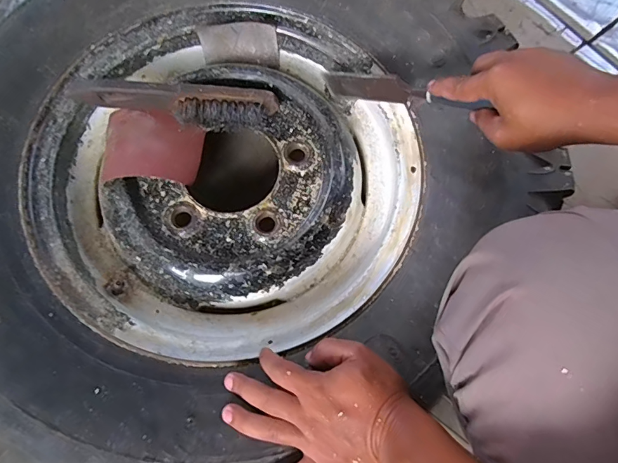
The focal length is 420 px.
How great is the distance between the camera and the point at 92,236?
0.488m

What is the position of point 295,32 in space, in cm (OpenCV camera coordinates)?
(-1.7, -26.0, 54.3)

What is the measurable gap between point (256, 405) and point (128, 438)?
113 mm

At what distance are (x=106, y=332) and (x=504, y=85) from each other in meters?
0.423

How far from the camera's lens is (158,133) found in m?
0.480

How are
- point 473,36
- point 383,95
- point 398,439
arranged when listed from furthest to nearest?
point 473,36
point 383,95
point 398,439

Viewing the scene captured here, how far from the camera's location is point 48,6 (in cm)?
49.1

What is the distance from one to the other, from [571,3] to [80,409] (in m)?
1.021

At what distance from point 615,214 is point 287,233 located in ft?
1.037

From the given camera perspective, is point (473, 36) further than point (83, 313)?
Yes

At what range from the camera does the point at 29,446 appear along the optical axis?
0.354 metres

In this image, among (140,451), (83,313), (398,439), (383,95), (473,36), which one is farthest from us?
(473,36)

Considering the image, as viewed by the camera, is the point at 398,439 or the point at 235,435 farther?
the point at 235,435

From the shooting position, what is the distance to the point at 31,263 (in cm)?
42.4

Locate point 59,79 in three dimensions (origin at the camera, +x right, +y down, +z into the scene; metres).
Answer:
(-0.295, -0.180, 0.492)

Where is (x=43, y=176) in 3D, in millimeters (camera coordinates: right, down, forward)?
(-300, -62, 469)

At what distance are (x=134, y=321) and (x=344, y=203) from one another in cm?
25.9

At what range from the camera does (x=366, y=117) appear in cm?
54.5

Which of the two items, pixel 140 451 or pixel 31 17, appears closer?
pixel 140 451

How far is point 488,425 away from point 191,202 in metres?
0.370

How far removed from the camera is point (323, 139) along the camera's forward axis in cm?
50.3

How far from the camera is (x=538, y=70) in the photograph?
1.044 feet

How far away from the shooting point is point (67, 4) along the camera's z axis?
0.496 meters
